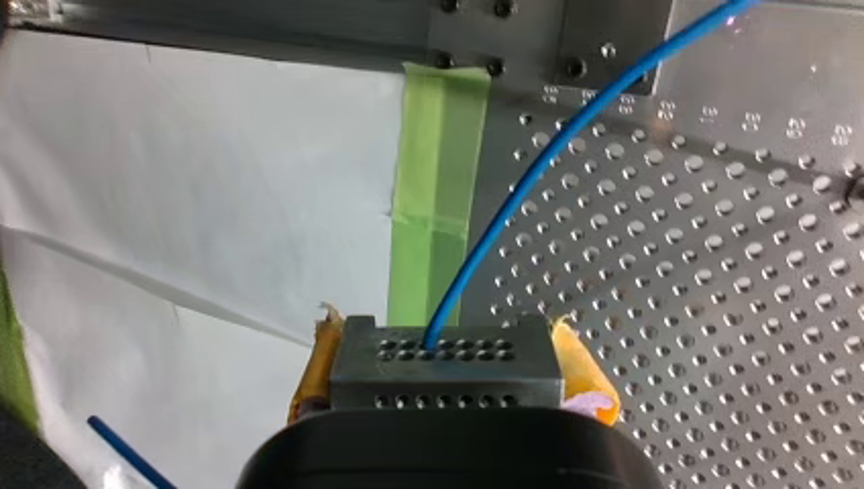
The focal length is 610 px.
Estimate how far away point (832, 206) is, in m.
0.302
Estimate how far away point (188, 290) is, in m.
0.481
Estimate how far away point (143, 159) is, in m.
0.450
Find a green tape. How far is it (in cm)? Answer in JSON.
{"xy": [445, 92], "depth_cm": 35.0}
